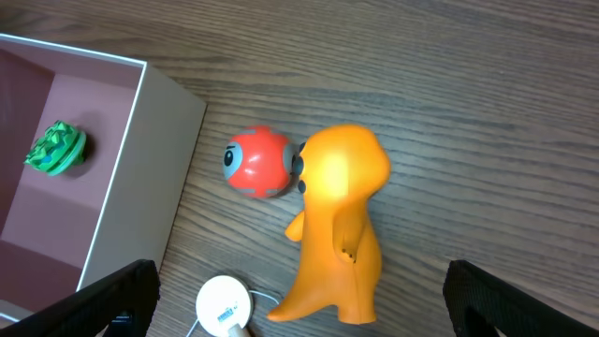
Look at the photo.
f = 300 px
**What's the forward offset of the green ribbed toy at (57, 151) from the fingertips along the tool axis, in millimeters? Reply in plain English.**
Ignoring sideways offset, the green ribbed toy at (57, 151) is ahead of the fingertips along the gripper's axis by 183 mm.

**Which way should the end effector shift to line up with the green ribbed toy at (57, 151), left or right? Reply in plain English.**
Compared with the jaws, the green ribbed toy at (57, 151) is off to the left.

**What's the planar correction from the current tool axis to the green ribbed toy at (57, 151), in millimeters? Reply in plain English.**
In the gripper's frame, pointing the fingers straight at the green ribbed toy at (57, 151) calls for a shift of 220 mm to the left and 30 mm down.

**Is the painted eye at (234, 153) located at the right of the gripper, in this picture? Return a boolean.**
false

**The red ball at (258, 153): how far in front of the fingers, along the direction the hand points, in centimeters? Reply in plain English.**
Looking down the gripper's axis, the fingertips are behind the red ball at (258, 153) by 13.7 cm.

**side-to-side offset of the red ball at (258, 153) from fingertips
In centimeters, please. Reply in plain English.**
The horizontal offset in the image from the tool tip to the red ball at (258, 153) is 2.9 cm to the left.

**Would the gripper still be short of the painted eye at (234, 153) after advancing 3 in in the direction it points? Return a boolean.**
true

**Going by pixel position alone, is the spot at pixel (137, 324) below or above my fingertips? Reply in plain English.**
The spot at pixel (137, 324) appears below the fingertips in the image.

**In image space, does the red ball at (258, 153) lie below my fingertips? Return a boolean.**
False.

